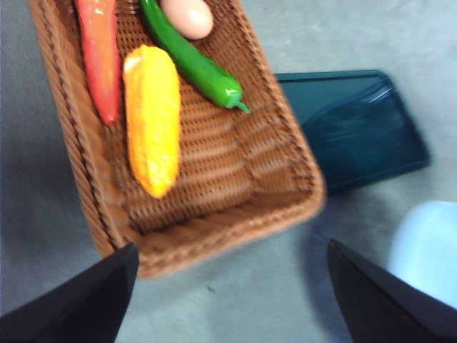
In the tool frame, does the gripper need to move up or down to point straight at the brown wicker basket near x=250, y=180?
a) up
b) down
b
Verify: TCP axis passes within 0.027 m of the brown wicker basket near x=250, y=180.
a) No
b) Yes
a
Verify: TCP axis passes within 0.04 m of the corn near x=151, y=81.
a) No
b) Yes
a
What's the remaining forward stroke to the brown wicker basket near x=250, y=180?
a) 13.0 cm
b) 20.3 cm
b
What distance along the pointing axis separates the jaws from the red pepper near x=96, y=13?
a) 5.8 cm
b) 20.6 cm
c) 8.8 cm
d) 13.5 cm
b
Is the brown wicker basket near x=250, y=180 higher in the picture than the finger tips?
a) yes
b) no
a
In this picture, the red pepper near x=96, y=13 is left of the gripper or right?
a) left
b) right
a
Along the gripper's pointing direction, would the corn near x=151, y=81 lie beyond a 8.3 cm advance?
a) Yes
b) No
a
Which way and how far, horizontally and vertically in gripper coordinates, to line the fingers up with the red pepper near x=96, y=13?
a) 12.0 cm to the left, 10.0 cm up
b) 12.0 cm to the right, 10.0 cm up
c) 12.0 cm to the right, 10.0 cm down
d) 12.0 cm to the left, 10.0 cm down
a
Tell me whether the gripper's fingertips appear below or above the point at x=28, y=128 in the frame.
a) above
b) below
b
